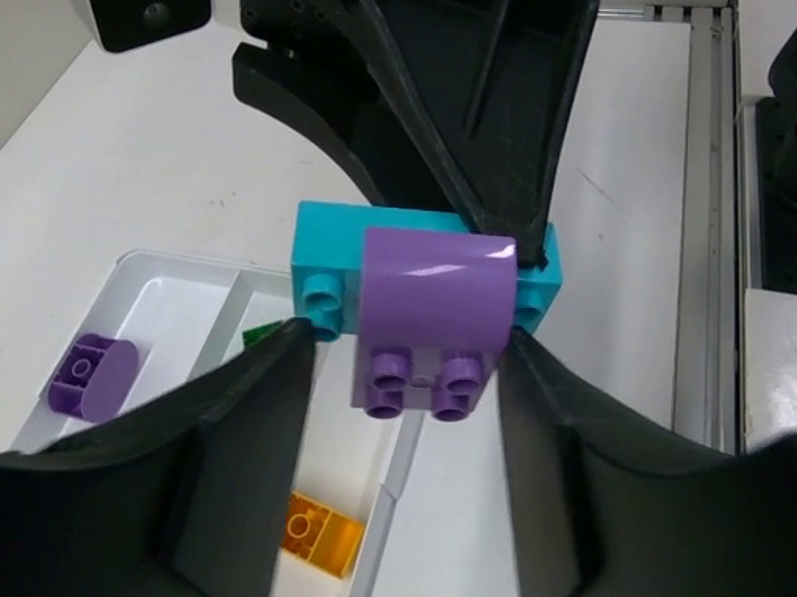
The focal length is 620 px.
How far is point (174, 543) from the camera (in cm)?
6.8
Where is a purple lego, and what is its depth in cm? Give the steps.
Position in the image: (439, 291)
Edge pixels: (359, 321), (509, 332)
Span in pixels = sqrt((509 - 359)^2 + (332 - 321)^2) = 150 px
Actual span: about 3.1 cm
Distance = focal length * actual span / span in pixels = 620 * 3.1 / 150 = 12.8 cm
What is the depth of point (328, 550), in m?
0.346
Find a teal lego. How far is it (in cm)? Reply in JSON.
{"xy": [327, 244], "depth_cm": 14.2}
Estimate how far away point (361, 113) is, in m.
0.201
